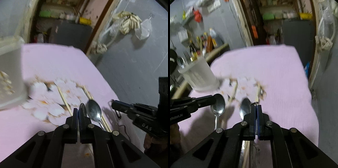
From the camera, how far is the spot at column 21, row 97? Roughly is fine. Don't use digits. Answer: One hundred twenty-seven millimetres
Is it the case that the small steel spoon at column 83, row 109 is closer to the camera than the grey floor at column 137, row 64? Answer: Yes
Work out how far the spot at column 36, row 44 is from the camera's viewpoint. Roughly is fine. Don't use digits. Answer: Three hundred six millimetres
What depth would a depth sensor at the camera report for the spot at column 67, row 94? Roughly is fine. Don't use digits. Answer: One hundred ninety-nine millimetres
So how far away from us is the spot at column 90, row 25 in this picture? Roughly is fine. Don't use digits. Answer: One thousand forty-two millimetres
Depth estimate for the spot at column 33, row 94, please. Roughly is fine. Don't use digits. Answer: One hundred sixty millimetres
